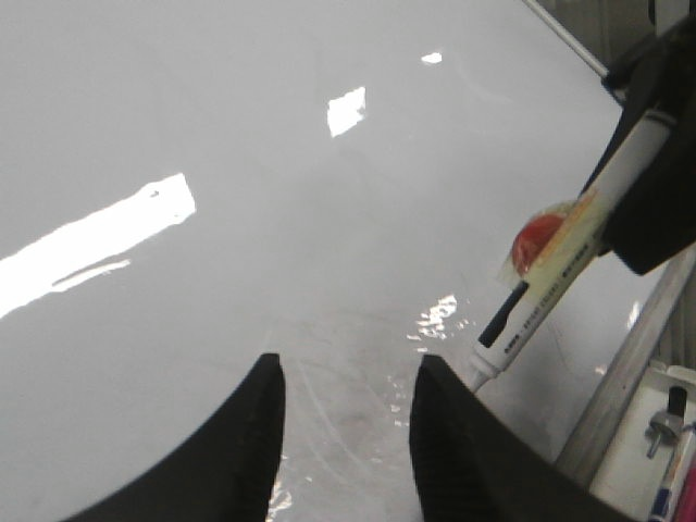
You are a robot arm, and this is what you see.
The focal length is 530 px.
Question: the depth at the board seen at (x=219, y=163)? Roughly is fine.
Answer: 12 inches

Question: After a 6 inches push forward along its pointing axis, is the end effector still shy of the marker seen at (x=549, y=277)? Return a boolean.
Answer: false

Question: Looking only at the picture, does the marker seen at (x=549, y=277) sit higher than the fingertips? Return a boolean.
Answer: true

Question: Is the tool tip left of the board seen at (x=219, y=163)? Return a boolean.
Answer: false

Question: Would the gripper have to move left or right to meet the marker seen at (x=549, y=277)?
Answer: right

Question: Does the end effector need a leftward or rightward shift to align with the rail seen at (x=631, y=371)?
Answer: right

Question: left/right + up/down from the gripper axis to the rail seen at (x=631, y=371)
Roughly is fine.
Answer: right by 8 inches and down by 5 inches

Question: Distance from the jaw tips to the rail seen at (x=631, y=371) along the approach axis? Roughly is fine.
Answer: 8 inches

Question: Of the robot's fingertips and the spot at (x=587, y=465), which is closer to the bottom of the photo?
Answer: the spot at (x=587, y=465)

